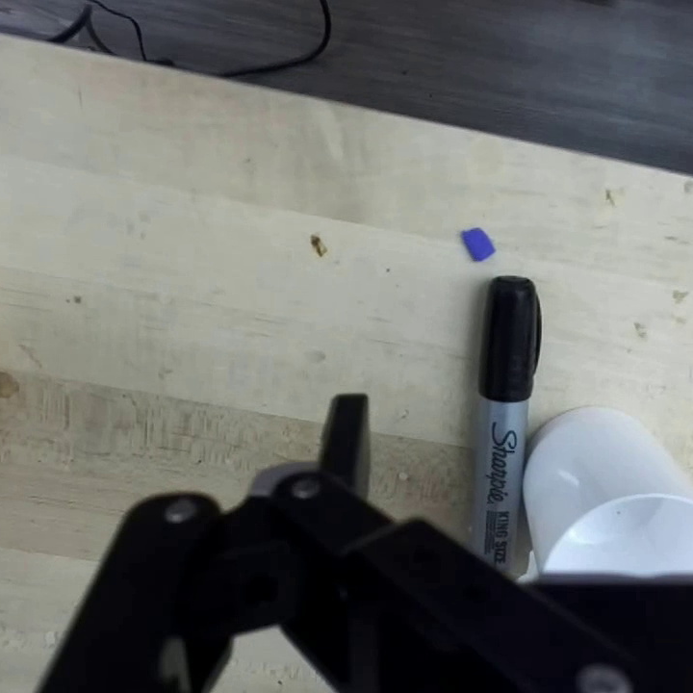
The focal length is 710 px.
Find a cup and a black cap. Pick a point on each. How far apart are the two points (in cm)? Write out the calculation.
Cup: at (623, 521), depth ~ 32.2 cm
Black cap: at (512, 304), depth ~ 28.0 cm
Difference across the image ~ 11.1 cm
Depth difference = 32.2 - 28.0 = 4.2 cm
Straight-line distance = sqrt(difference across the image**2 + depth difference**2) = sqrt(11.1**2 + 4.2**2) = 11.9 cm
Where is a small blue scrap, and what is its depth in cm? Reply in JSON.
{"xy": [477, 242], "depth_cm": 29.0}
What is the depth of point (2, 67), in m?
0.266
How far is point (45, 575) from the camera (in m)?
0.341
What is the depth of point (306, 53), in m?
1.095
